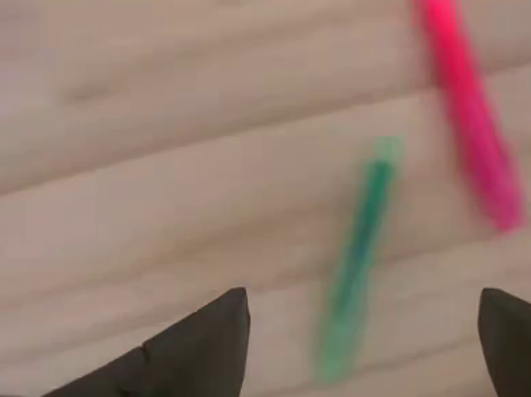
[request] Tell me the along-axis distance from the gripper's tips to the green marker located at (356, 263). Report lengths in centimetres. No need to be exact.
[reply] About 5 centimetres.
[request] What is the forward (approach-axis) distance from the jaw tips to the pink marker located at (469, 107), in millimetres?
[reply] Estimated 60 millimetres.
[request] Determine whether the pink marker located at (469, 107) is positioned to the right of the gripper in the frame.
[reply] Yes.
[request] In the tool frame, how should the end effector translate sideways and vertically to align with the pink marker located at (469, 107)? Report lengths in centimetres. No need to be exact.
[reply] It's 4 centimetres to the right and 4 centimetres up.
